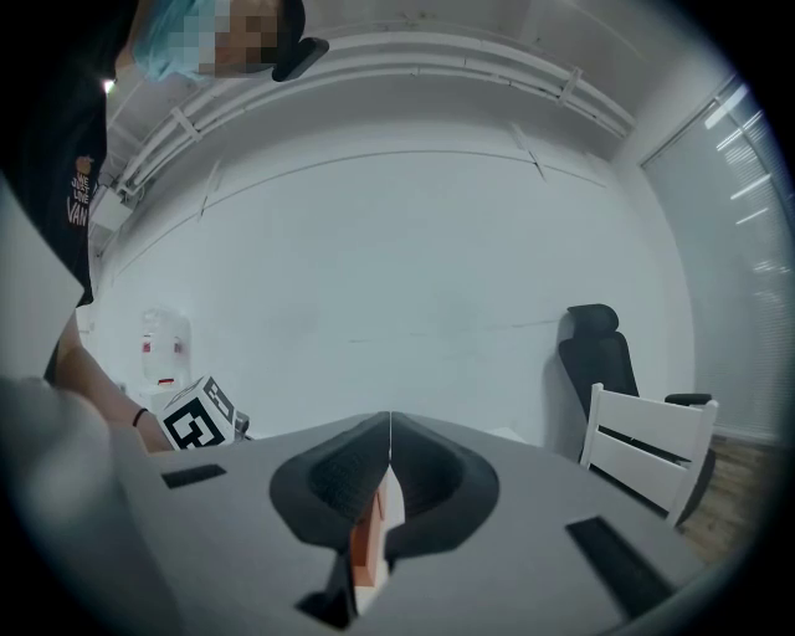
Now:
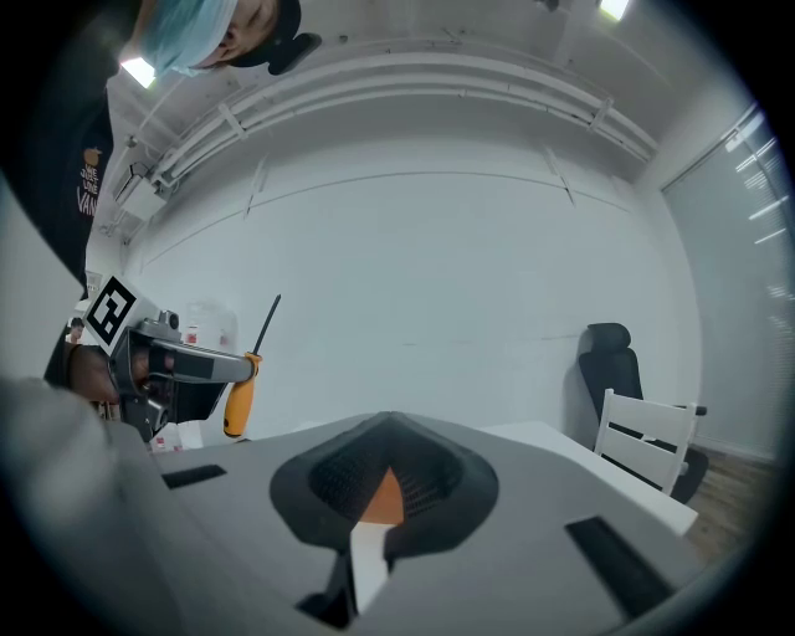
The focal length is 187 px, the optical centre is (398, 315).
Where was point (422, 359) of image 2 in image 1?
[371, 356]
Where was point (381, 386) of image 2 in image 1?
[328, 389]
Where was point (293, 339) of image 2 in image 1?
[241, 341]
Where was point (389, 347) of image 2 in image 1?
[334, 344]
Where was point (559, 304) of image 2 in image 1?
[533, 285]
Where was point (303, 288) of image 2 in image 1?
[249, 286]
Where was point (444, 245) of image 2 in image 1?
[393, 226]
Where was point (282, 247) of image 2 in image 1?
[232, 245]
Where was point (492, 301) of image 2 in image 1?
[451, 284]
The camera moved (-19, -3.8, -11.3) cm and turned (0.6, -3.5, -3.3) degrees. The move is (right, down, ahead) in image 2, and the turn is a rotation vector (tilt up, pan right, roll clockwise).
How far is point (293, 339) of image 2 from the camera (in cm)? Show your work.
Match in image 1: (241, 341)
Lens distortion: too large to triangulate
Depth ≈ 96.8 cm
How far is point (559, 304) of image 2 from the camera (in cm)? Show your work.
Match in image 1: (533, 285)
Lens distortion: too large to triangulate
Depth ≈ 83.9 cm
